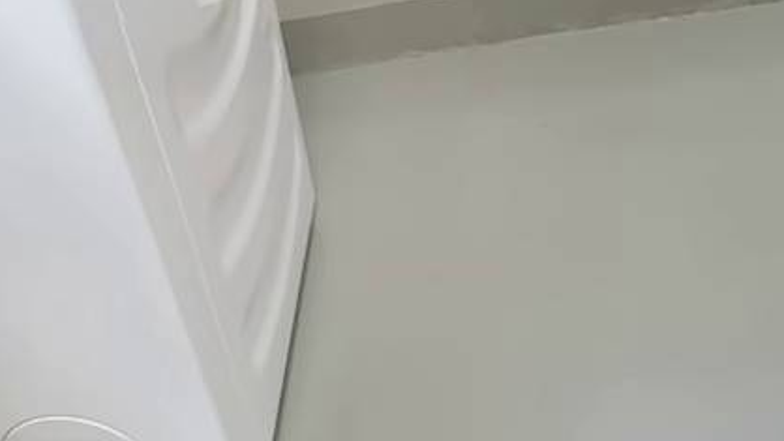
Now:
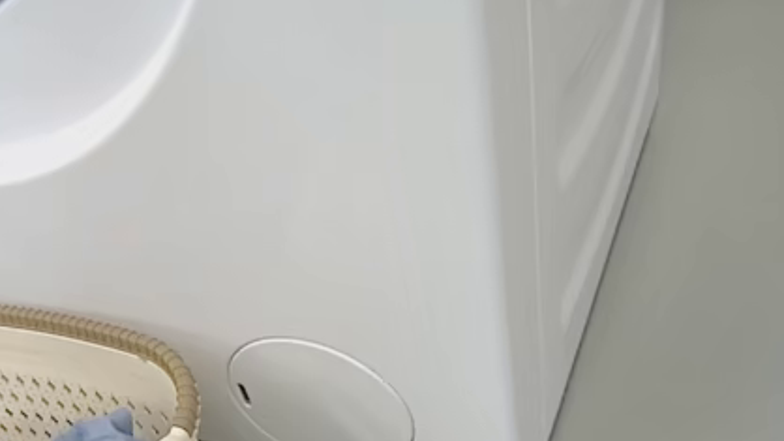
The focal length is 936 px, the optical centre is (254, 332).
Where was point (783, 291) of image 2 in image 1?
[419, 326]
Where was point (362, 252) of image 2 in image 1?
[83, 335]
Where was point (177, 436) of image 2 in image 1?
out of view
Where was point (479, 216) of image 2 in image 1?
[156, 293]
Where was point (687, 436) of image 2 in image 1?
out of view
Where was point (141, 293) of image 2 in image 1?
out of view
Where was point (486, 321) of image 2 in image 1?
[182, 370]
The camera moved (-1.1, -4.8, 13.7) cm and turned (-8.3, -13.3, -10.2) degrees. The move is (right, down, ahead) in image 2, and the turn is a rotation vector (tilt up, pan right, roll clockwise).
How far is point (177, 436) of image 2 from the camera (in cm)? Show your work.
In image 1: out of view, so can't triangulate
Estimated depth ≈ 41.0 cm
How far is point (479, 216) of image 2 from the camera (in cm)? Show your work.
In image 1: (156, 293)
Lens distortion: small
Corrected for the turn = (156, 293) rotated by (8.3, 13.3, 10.2) degrees = (395, 157)
Parallax in x = 395 − 479 = -84 px
Pixels from centre = 395 − 254 = 141 px
Depth = (focal length × move right − pixels from centre × move ahead) ÷ parallax = (936 × (-1.1) − 141 × 13.7) ÷ (-84) = (-1029.6 − 1931.7) ÷ (-84) = -2961.3 ÷ (-84) = 35.3 cm
